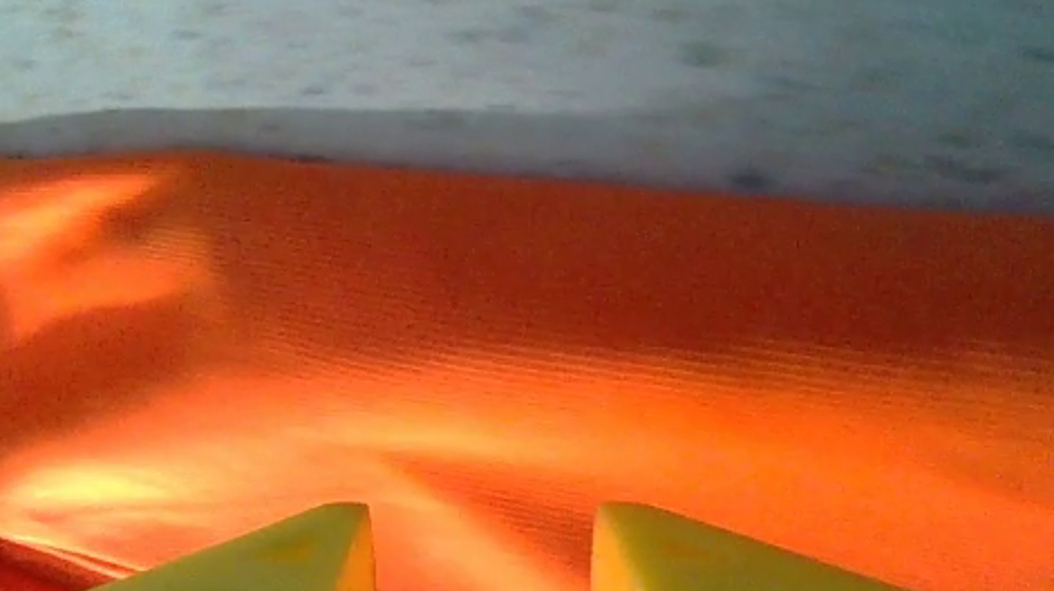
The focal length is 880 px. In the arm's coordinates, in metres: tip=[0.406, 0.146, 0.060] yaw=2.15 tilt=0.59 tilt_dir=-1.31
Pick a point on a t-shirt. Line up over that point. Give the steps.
T-shirt: at (533, 325)
Spot straight below the gripper: (627, 398)
Offset right in the picture ≈ -0.015 m
Offset up in the picture ≈ 0.008 m
Picture right, in the arm's axes = (cos(yaw), sin(yaw)) = (cos(2.15), sin(2.15)) = (-0.547, 0.837)
Picture up, in the arm's axes = (-sin(yaw), cos(yaw)) = (-0.837, -0.547)
Move = offset right · picture right + offset up · picture up = -0.015 · (-0.547, 0.837) + 0.008 · (-0.837, -0.547) = (0.002, -0.017) m
Target = tip + move = (0.406, 0.146) + (0.002, -0.017) = (0.408, 0.129) m
Distance to move = √(0.002² + (-0.017)²) = 0.017 m
Already lined up (within 0.02 m)? 0.017 < 0.02, so yes
